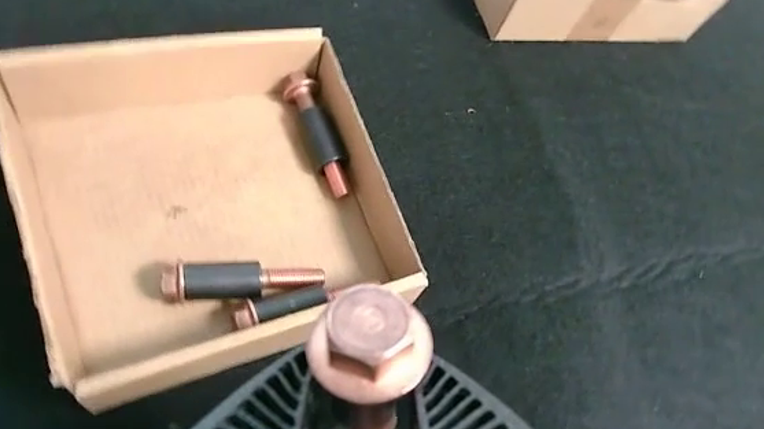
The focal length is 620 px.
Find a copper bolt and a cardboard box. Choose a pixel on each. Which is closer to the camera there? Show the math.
Copper bolt: pixel (369, 335), depth ≈ 10.2 cm
Cardboard box: pixel (135, 167), depth ≈ 32.0 cm
Comparison: 10.2 < 32.0
Closer to the camera: copper bolt
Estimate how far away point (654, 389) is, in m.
0.337
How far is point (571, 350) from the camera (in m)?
0.335
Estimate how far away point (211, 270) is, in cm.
29.2
